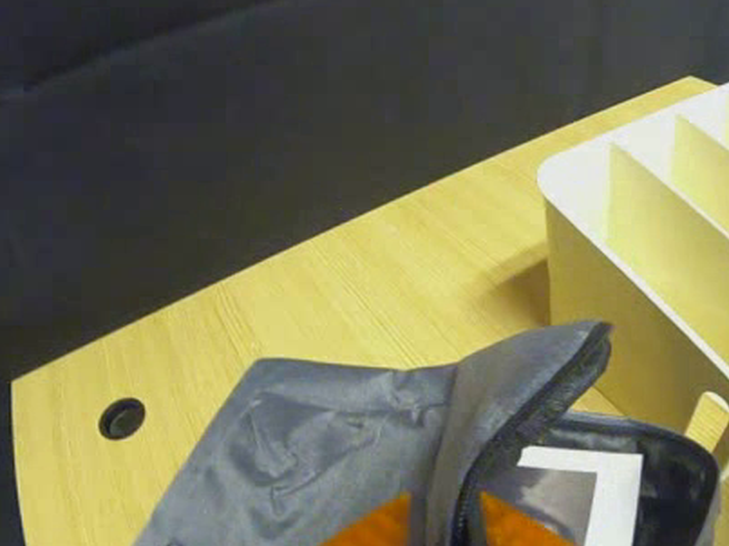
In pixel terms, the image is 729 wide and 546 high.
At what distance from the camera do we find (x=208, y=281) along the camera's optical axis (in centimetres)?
69.1

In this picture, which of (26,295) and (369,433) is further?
(26,295)

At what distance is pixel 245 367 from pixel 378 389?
169 millimetres

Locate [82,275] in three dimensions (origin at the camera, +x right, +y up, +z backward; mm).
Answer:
(-315, -4, -590)

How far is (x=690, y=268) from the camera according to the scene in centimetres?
41.4

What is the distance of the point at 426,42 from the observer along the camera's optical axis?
23.73 inches

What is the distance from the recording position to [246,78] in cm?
53.3

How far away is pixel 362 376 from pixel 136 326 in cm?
32.6

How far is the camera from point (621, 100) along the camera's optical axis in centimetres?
84.2

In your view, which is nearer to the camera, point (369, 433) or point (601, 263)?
point (601, 263)

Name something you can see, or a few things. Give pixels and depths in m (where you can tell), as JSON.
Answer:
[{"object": "black cloth wall", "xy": [176, 109], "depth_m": 0.518}, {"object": "wooden table", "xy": [391, 272], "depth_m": 0.661}, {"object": "white bookshelf", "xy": [720, 225]}, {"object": "grey schoolbag", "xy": [301, 452], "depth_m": 0.454}, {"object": "book", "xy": [586, 499]}]

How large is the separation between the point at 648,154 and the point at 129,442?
60.3 centimetres

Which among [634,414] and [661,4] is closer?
[634,414]

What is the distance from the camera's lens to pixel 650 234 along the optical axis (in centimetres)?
44.3

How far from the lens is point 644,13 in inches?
28.80

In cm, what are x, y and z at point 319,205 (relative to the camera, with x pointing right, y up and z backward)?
(-5.6, 9.3, -69.5)

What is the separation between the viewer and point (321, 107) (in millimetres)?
601

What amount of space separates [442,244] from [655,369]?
35.2cm
